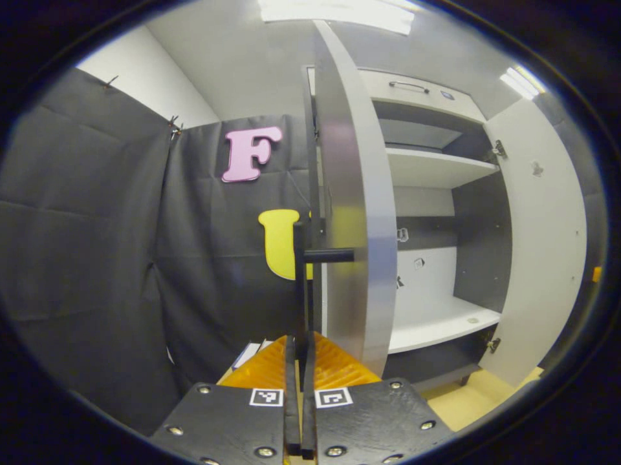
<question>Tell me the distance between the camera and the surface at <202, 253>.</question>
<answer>around 602 millimetres</answer>
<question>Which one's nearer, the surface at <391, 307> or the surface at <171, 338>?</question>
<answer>the surface at <391, 307></answer>
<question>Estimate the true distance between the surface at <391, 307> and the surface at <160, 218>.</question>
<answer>around 783 millimetres</answer>
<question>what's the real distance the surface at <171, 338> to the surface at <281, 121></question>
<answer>around 1026 millimetres</answer>
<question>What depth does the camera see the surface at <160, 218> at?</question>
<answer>around 603 millimetres</answer>
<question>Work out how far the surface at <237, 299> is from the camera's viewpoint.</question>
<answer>around 599 millimetres</answer>
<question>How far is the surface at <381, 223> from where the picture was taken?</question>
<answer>around 85 millimetres</answer>
